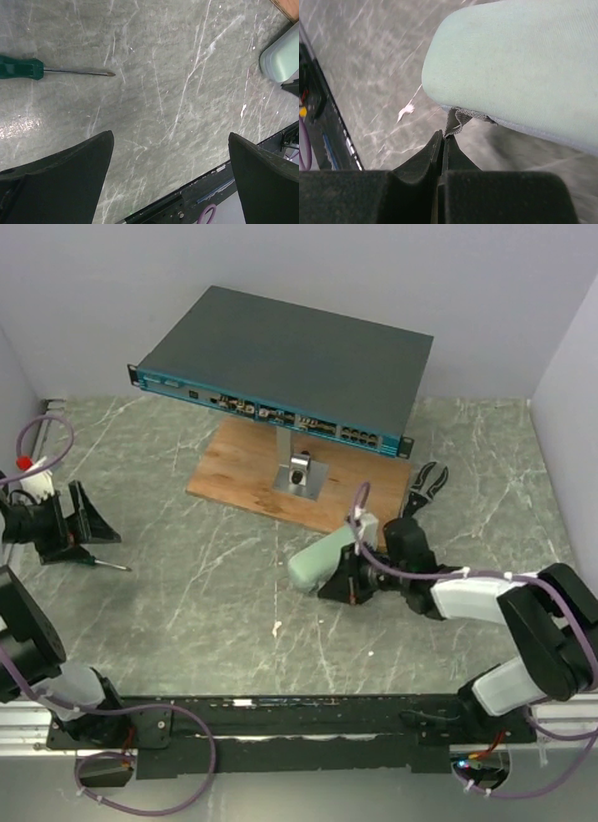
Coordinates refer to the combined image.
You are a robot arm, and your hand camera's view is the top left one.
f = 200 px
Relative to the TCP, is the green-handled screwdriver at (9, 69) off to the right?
No.

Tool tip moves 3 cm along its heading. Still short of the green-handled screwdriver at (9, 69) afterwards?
Yes.

